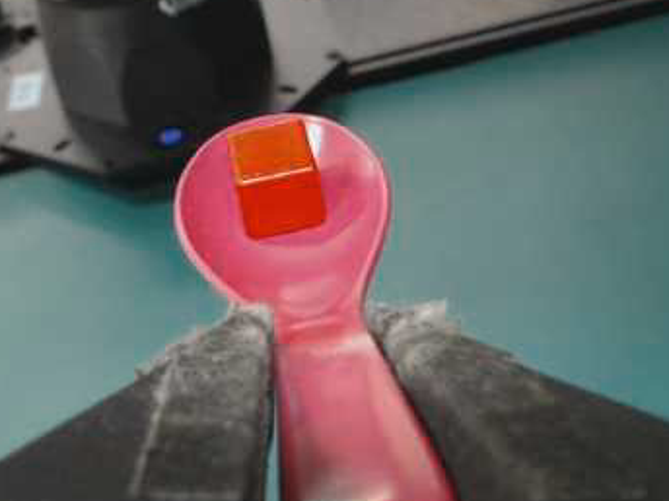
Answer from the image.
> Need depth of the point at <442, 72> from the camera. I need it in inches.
27.8 in from the camera.
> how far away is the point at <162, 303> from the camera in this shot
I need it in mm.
577 mm.
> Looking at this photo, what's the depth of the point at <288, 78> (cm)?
It's 68.2 cm away.
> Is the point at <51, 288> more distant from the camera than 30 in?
No
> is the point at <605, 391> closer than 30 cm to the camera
No
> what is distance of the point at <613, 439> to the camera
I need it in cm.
10.3 cm from the camera.
